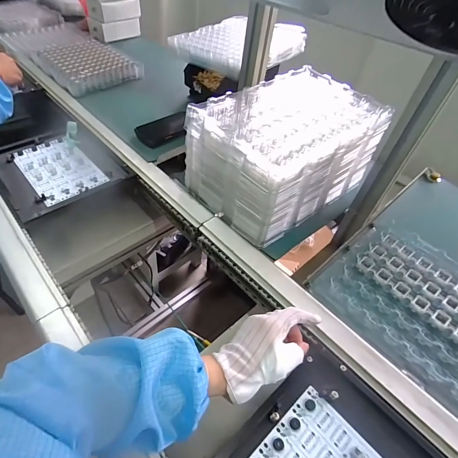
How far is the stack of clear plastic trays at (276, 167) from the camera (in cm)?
58.1
